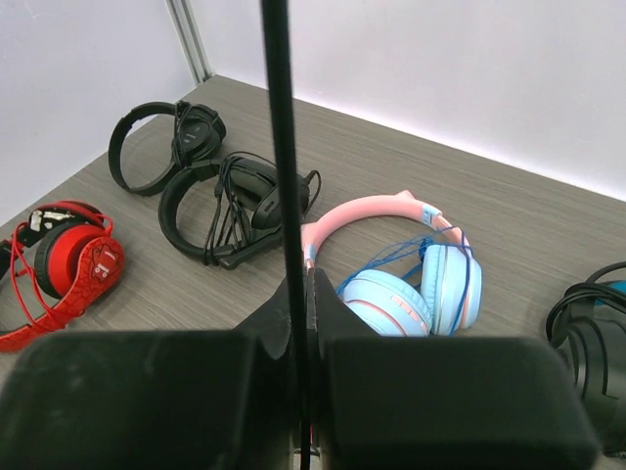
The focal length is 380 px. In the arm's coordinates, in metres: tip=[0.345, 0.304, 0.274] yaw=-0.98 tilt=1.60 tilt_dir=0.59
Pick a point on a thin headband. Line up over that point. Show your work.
Thin headband: at (401, 205)
Where the gripper would land: (339, 445)
Gap right in the image ≈ 0.087 m
Gap up in the image ≈ 0.259 m
Image right, in the arm's axes = (cos(yaw), sin(yaw)) = (cos(-0.98), sin(-0.98)) = (0.557, -0.830)
Image up, in the arm's axes = (-sin(yaw), cos(yaw)) = (0.830, 0.557)
Move = gap right · image right + gap up · image up = 0.087 · (0.557, -0.830) + 0.259 · (0.830, 0.557) = (0.263, 0.072) m
New position = tip + move = (0.345, 0.304) + (0.263, 0.072) = (0.608, 0.376) m
Distance to move = √(0.263² + 0.072²) = 0.273 m
Lined up before moving (within 0.02 m)? 0.273 ≥ 0.02, so no
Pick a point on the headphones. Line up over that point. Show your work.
Headphones: at (79, 259)
Where the gripper would land: (339, 445)
Gap right in the image ≈ -0.267 m
Gap up in the image ≈ 0.161 m
Image right, in the arm's axes = (cos(yaw), sin(yaw)) = (cos(-0.98), sin(-0.98)) = (0.557, -0.830)
Image up, in the arm's axes = (-sin(yaw), cos(yaw)) = (0.830, 0.557)
Move = gap right · image right + gap up · image up = -0.267 · (0.557, -0.830) + 0.161 · (0.830, 0.557) = (-0.015, 0.311) m
New position = tip + move = (0.345, 0.304) + (-0.015, 0.311) = (0.330, 0.615) m
Distance to move = √((-0.015)² + 0.311²) = 0.311 m
Lined up before moving (within 0.02 m)? 0.311 ≥ 0.02, so no
